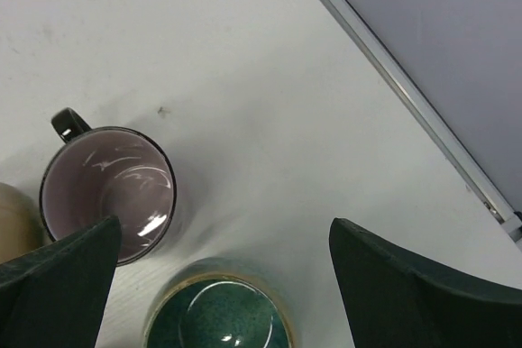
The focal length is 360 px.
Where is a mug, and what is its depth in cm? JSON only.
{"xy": [220, 334], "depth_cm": 27.7}
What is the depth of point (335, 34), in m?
0.326
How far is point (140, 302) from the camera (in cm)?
29.1
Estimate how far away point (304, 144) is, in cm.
30.9
